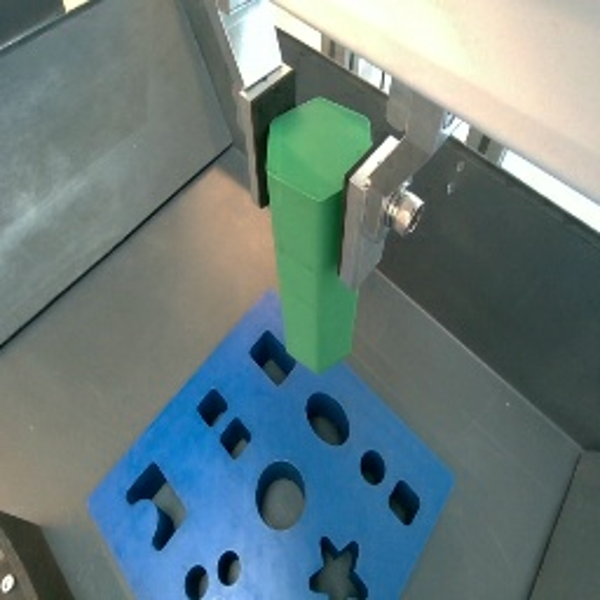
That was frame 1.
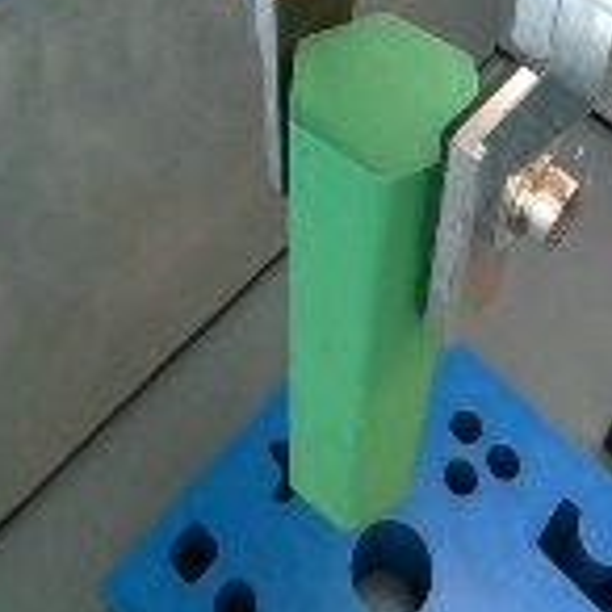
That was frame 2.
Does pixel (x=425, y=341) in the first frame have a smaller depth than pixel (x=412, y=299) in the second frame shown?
No.
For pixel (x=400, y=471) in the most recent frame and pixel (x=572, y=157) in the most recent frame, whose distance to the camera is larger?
pixel (x=572, y=157) in the most recent frame
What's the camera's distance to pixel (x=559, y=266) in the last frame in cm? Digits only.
50.9
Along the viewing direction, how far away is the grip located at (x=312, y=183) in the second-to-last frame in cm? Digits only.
11.7
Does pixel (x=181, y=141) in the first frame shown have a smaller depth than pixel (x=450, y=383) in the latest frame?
No.
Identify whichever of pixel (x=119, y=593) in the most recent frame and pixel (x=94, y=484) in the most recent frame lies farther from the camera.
pixel (x=94, y=484) in the most recent frame
